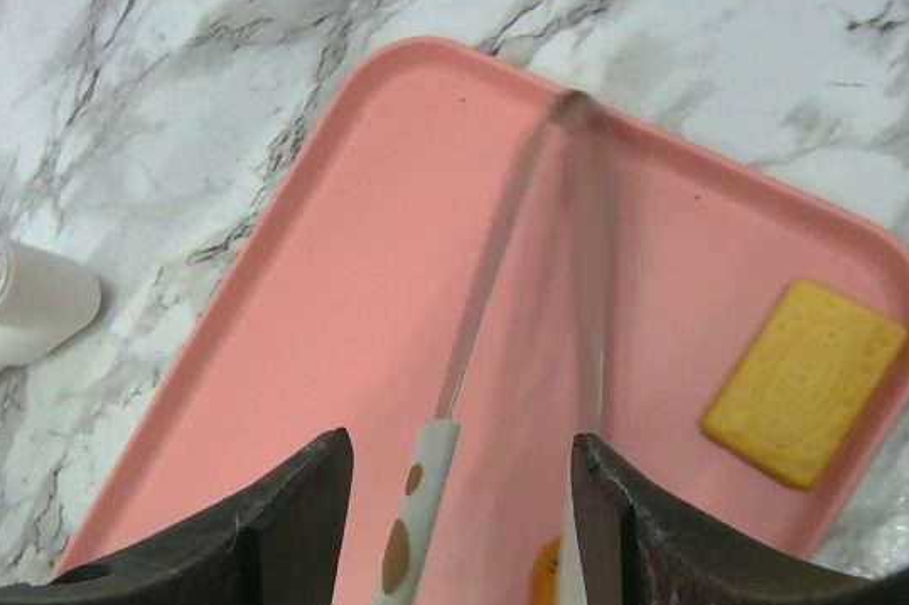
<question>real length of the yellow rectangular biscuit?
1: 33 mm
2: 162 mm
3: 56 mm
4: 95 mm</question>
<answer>3</answer>
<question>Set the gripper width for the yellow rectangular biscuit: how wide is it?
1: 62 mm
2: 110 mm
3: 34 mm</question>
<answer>3</answer>
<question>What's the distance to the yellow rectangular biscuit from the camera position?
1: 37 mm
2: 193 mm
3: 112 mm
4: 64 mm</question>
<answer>2</answer>
